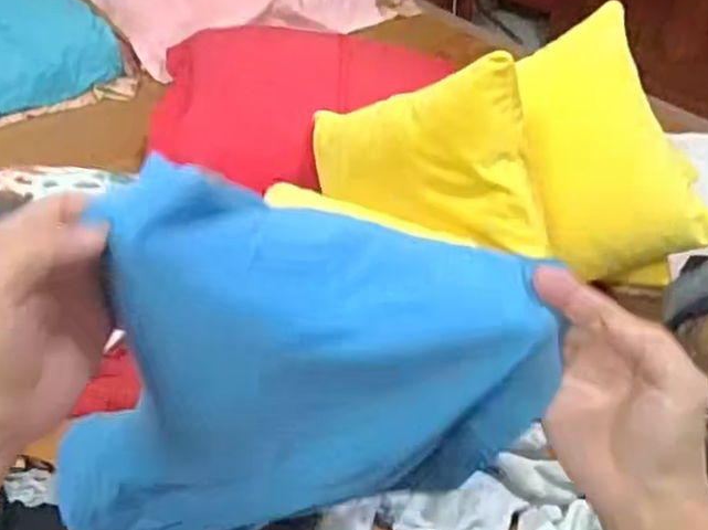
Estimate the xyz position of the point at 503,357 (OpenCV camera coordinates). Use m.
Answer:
(0.084, 0.052, 0.428)

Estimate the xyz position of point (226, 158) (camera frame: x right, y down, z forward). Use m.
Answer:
(-0.197, -0.165, 1.198)

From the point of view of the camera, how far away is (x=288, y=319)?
399mm

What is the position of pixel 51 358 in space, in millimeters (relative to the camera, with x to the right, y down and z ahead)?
(-137, 42, 347)

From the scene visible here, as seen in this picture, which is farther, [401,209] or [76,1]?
[76,1]

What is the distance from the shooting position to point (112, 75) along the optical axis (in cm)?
149.9

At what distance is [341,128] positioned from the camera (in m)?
1.03

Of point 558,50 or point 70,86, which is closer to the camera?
point 558,50

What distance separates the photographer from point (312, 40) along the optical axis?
52.26 inches

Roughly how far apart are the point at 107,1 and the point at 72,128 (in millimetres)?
428

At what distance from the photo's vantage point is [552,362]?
17.04 inches

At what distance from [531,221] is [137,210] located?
0.63 meters

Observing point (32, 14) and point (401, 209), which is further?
point (32, 14)

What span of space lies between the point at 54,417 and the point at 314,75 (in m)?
0.97

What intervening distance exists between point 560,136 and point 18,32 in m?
1.01

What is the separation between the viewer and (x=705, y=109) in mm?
2500

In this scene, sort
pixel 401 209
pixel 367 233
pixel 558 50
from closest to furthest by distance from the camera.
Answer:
pixel 367 233 < pixel 401 209 < pixel 558 50

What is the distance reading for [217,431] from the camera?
0.46 metres

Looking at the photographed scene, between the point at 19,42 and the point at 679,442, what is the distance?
1398 mm

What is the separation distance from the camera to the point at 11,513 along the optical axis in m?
0.71

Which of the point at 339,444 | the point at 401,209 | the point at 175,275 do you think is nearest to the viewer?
the point at 175,275

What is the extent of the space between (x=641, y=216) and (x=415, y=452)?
0.69 metres

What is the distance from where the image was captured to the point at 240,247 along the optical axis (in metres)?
0.39
